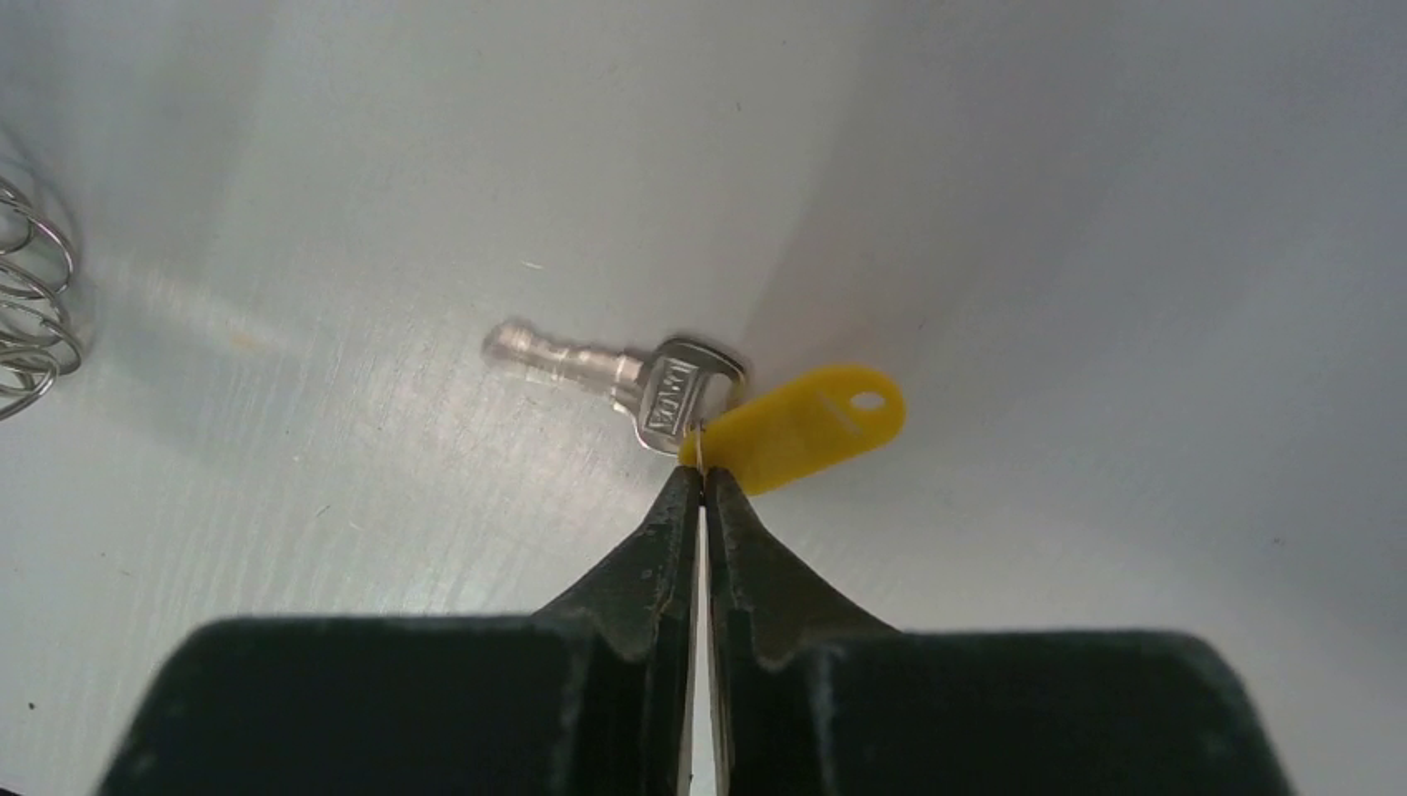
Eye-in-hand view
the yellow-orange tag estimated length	4.2 centimetres
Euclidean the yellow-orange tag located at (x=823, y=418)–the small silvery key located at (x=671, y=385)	3.1 centimetres
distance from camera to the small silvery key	14.6 centimetres
